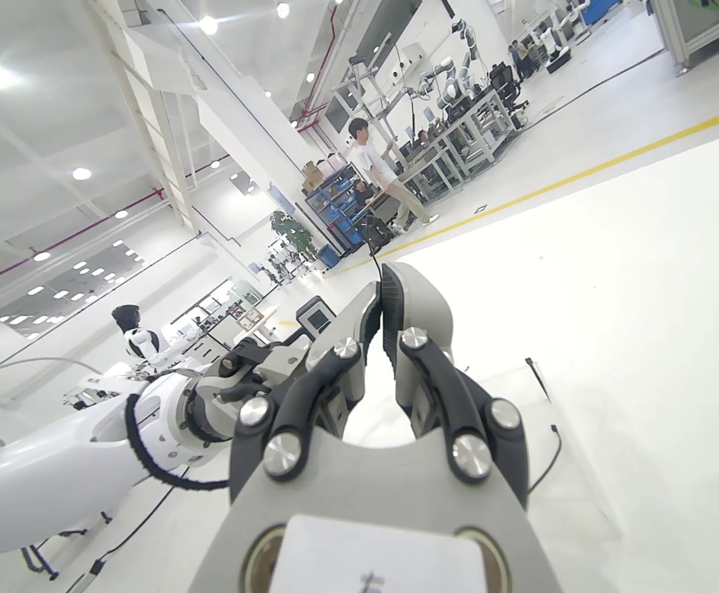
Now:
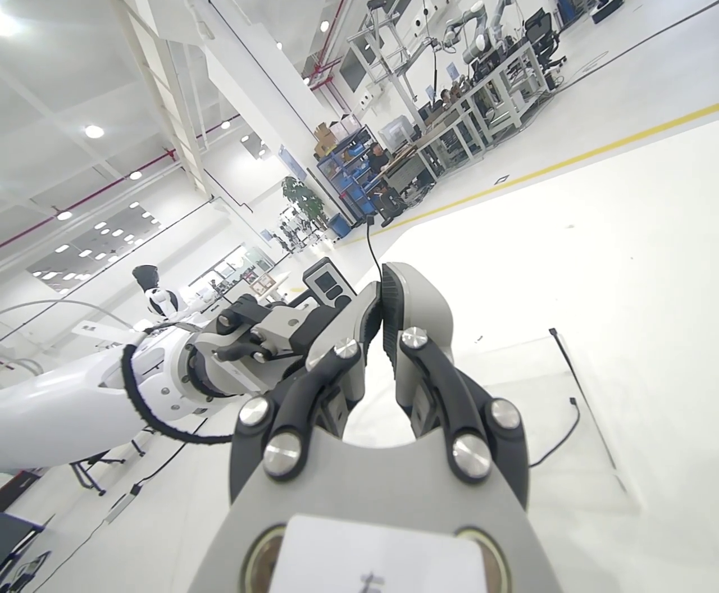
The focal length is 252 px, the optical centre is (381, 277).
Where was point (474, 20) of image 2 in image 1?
[444, 72]
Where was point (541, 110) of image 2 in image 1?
[511, 146]
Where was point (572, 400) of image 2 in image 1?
[553, 427]
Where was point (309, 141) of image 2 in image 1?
[297, 178]
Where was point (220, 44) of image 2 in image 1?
[212, 94]
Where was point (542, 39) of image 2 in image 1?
[505, 87]
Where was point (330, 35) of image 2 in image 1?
[315, 85]
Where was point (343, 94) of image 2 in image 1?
[329, 135]
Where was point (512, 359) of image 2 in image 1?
[497, 389]
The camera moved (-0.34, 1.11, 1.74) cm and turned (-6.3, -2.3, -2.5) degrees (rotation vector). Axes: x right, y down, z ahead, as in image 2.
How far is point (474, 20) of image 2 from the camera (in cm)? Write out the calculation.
Same point in image 1: (444, 72)
Lens distortion: small
Without the rotation = (444, 72) rotated by (6.3, 2.3, 2.5) degrees = (473, 22)
Shift in y = 22 − 20 = 2 px, too small to triangulate
Depth ≈ 315.8 cm
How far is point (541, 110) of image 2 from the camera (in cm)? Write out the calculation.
Same point in image 1: (511, 146)
Lens distortion: small
Without the rotation = (511, 146) rotated by (6.3, 2.3, 2.5) degrees = (540, 112)
Shift in y = 112 − 110 = 2 px, too small to triangulate
Depth ≈ 332.3 cm
